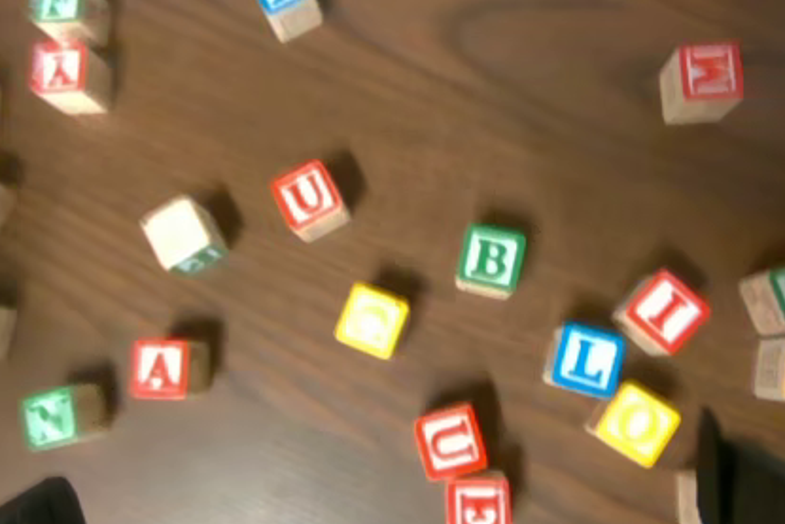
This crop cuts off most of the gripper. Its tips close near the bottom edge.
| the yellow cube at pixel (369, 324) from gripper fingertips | 21.8 cm |
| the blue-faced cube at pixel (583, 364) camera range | 29.7 cm |
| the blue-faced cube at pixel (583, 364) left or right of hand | Right |
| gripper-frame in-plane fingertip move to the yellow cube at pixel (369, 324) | 0.4 cm left / 7.6 cm down |
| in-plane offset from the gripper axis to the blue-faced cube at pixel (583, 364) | 10.0 cm right / 8.7 cm down |
